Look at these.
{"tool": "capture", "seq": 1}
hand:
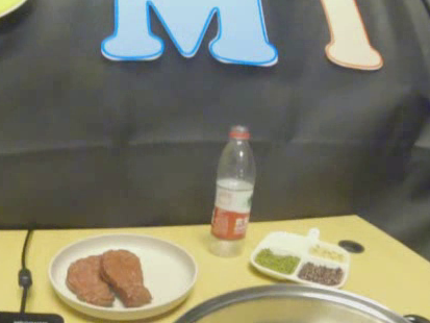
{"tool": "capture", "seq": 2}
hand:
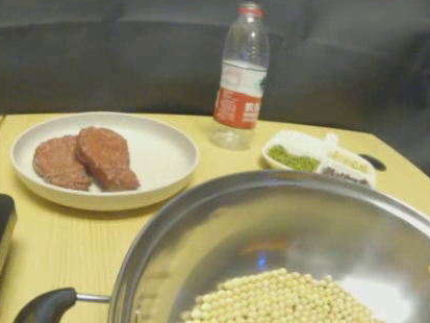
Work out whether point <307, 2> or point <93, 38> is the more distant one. point <307, 2>
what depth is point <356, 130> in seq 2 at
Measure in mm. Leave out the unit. 739
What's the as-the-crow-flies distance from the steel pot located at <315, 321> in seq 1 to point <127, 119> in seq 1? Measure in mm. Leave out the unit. 510
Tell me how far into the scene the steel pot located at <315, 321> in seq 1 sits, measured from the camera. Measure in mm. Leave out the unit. 329
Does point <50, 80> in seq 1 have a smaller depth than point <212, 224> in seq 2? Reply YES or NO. NO
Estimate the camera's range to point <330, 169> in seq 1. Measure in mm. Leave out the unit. 790
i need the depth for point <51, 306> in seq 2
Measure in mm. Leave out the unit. 115
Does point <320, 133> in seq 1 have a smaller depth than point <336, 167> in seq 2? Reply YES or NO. NO
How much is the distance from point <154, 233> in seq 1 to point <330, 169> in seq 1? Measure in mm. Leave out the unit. 459
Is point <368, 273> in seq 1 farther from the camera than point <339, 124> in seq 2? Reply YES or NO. NO
